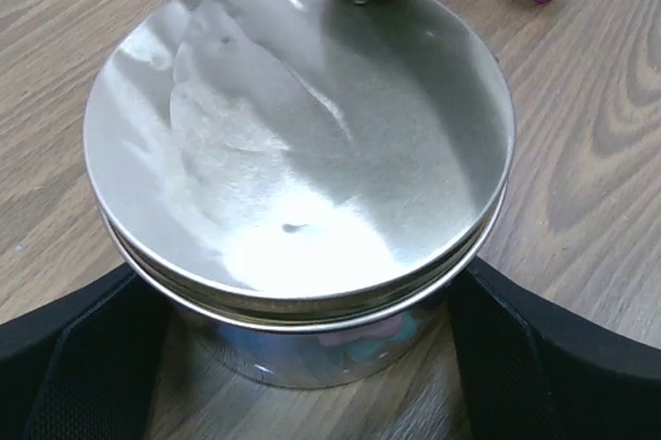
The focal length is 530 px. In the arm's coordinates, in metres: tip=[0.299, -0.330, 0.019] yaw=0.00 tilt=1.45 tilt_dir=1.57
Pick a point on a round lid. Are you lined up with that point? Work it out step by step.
Round lid: at (294, 142)
Going straight down, the gripper lands at: (310, 256)
Offset right in the picture: about -0.001 m
Offset up in the picture: about -0.007 m (measured parallel to the ground, though from here the point appears above the landing spot)
Picture right, in the arm's axes = (cos(yaw), sin(yaw)) = (cos(0.00), sin(0.00)) = (1.000, 0.000)
Picture up, in the arm's axes = (-sin(yaw), cos(yaw)) = (0.000, 1.000)
Move = offset right * picture right + offset up * picture up = -0.001 * (1.000, 0.000) + (-0.007) * (0.000, 1.000) = (-0.001, -0.007) m
Target = tip + move = (0.299, -0.330) + (-0.001, -0.007) = (0.298, -0.337) m
Length of the move = sqrt((-0.001)^2 + (-0.007)^2) = 0.007 m
Lined up (within 0.02 m)? 0.007 < 0.02, so yes
